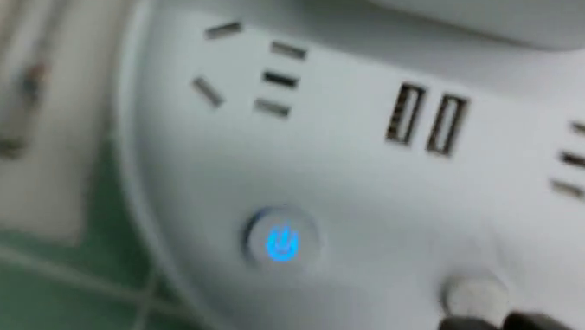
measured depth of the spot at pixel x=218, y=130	6.6 inches
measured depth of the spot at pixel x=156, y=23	6.5 inches
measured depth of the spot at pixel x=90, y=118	7.6 inches
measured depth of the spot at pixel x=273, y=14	6.5 inches
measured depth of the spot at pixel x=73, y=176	7.7 inches
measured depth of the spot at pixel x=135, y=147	6.7 inches
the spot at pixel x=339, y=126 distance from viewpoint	6.6 inches
